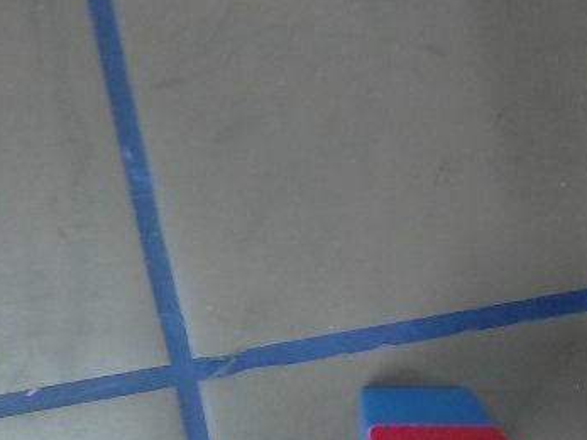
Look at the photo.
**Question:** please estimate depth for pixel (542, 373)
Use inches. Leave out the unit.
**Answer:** 13.0

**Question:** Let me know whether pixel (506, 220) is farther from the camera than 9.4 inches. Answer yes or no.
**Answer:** Yes.

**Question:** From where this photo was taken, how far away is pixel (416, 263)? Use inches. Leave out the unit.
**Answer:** 12.9

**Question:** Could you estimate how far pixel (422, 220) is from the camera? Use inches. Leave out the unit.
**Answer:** 12.9

